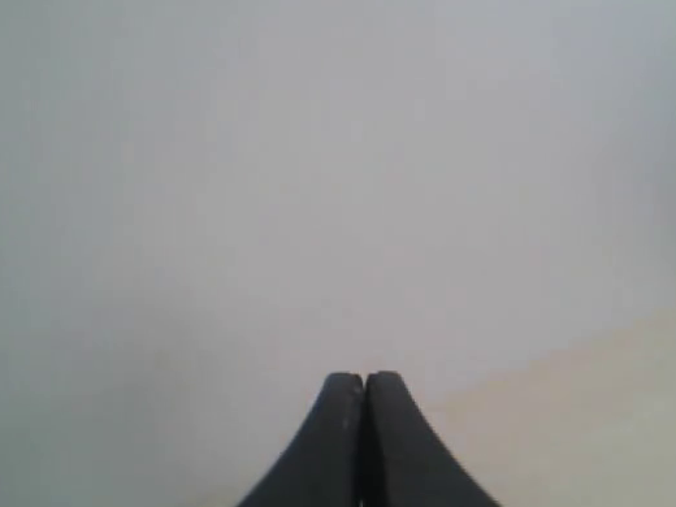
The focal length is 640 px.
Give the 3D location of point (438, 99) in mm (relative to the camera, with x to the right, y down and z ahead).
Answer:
(102, -155, 640)

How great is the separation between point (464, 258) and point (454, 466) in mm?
618

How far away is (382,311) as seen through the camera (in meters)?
0.689

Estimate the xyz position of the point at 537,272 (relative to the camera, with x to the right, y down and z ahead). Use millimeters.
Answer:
(223, 21, 710)

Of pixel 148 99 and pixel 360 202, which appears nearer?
pixel 148 99

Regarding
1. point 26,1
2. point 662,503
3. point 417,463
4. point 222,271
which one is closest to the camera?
point 417,463

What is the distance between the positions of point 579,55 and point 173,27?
0.400 m

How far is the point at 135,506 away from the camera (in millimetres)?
675

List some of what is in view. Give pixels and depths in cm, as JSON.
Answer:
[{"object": "table", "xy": [648, 434], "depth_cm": 54.2}]

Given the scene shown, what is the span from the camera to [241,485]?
698 mm

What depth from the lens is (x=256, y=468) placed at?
0.700 m

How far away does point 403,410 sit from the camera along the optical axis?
0.333 feet

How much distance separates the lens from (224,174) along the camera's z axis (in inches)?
24.04

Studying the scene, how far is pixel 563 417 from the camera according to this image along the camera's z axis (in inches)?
24.02

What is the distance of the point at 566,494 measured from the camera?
50.8cm

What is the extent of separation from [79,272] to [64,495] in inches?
9.01

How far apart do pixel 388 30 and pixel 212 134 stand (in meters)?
0.195

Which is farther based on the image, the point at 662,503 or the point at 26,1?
the point at 26,1
